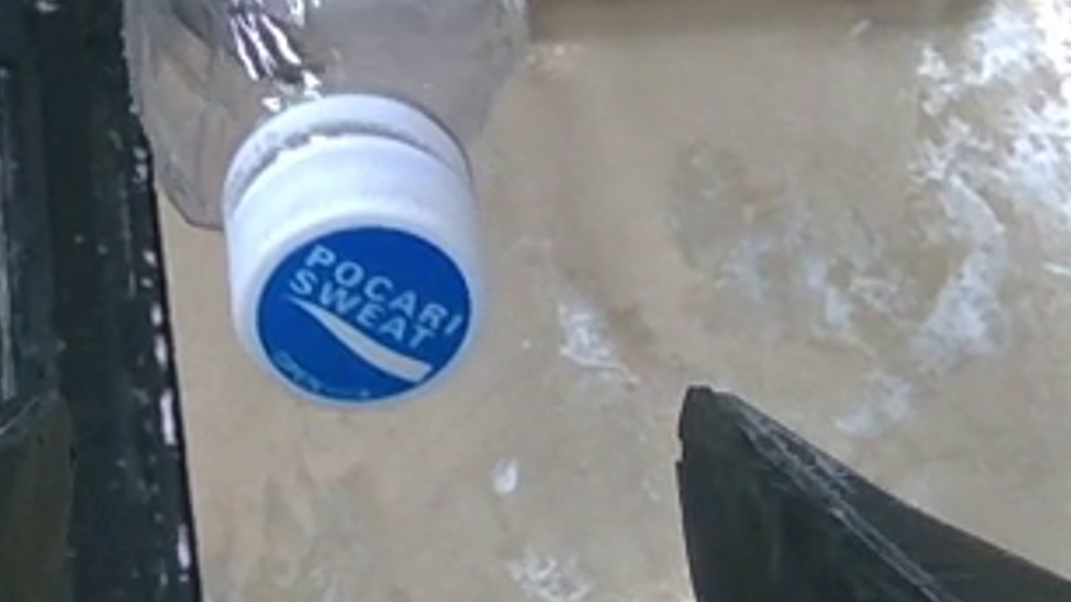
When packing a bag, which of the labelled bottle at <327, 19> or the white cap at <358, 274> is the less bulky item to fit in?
the white cap
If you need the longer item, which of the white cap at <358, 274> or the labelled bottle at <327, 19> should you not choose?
the white cap
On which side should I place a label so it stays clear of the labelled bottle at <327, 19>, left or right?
right
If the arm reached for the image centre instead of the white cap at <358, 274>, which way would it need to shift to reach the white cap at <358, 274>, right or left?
left
